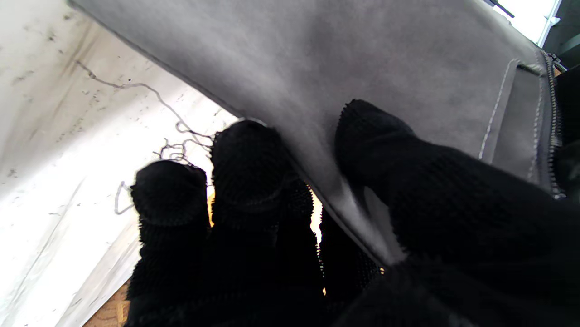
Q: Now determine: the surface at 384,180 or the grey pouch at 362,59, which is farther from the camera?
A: The grey pouch at 362,59.
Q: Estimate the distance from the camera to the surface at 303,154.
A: 91 millimeters.
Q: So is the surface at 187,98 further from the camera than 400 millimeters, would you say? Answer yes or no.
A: No.
